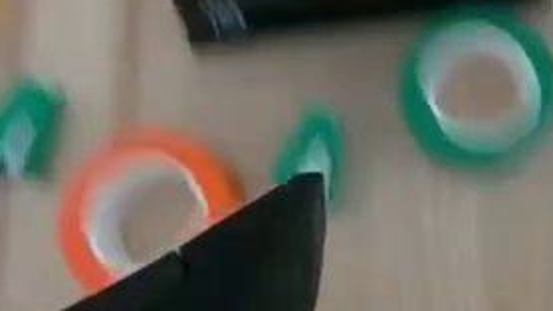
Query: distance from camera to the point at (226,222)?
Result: About 88 mm
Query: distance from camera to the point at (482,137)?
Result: About 231 mm
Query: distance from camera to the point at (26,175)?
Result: About 276 mm
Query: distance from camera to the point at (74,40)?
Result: About 293 mm
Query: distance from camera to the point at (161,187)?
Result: About 273 mm
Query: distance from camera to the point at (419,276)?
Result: About 248 mm
